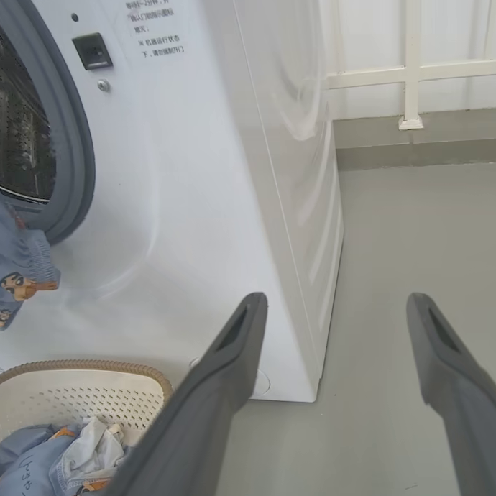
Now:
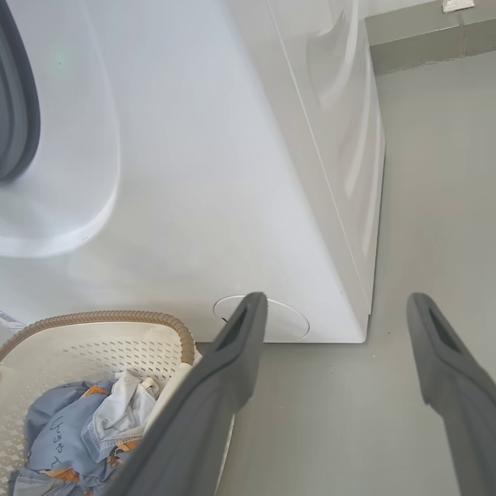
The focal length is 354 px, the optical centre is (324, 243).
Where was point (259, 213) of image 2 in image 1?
[246, 292]
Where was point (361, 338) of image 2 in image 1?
[312, 398]
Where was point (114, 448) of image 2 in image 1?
[81, 487]
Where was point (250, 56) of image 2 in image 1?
[260, 200]
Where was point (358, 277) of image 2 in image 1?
[313, 345]
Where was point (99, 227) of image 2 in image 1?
[113, 289]
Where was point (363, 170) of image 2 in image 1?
[324, 257]
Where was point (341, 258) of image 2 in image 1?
[302, 329]
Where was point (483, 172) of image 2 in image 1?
[420, 265]
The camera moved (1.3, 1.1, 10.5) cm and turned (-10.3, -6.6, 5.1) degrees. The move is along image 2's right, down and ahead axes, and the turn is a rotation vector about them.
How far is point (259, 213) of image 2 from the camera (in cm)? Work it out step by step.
Same point in image 1: (246, 292)
Lens distortion: small
With the camera's turn undone = (246, 292) rotated by (10.3, 6.6, -5.1) degrees = (290, 233)
Parallax in x = 290 - 259 = 31 px
Pixels from centre = 290 - 324 = -34 px
Depth = (focal length · move right - pixels from centre · move ahead) / parallax = (354 · 1.3 - (-34) · 10.5) / 31 = (460.2 - (-357)) / 31 = 817.2 / 31 = 26.4 cm
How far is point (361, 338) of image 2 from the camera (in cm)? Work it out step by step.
Same point in image 1: (312, 398)
Lens distortion: small
With the camera's turn undone = (312, 398) rotated by (10.3, 6.6, -5.1) degrees = (363, 326)
Parallax in y = 326 - 338 = -12 px
Pixels from centre = 326 - 243 = 83 px
Depth = (focal length · move down - pixels from centre · move ahead) / parallax = (354 · 1.1 - 83 · 10.5) / (-12) = (389.4 - 871.5) / (-12) = -482.1 / (-12) = 40.2 cm
